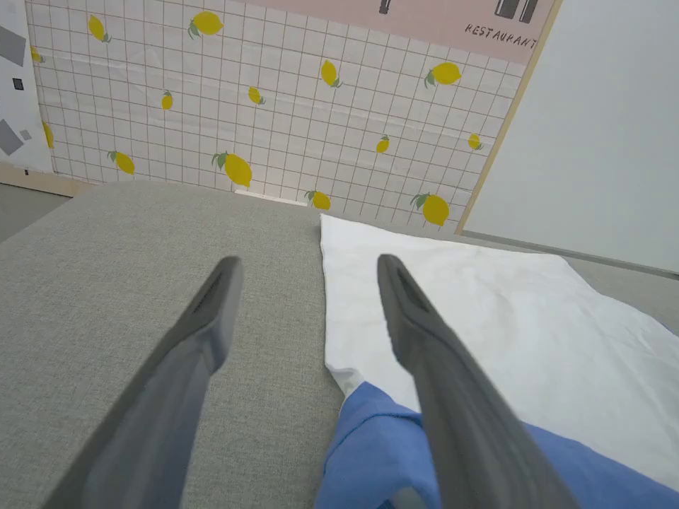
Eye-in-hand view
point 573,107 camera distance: 41 inches.
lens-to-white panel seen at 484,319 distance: 14 inches.
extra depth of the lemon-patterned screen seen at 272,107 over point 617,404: 23 inches.
